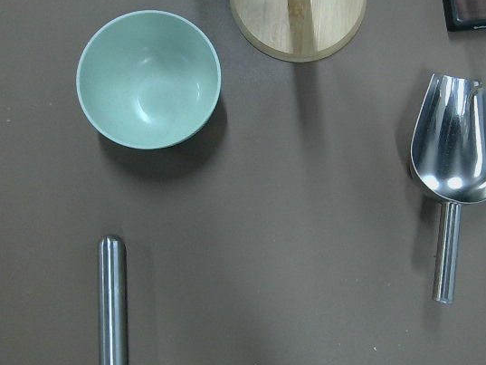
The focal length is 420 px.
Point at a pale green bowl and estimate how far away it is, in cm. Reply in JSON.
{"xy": [149, 71], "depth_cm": 44.2}
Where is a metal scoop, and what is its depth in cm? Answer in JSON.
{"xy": [457, 146], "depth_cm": 43.0}
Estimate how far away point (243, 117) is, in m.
0.449
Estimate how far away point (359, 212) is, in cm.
44.3
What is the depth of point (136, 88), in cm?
43.9
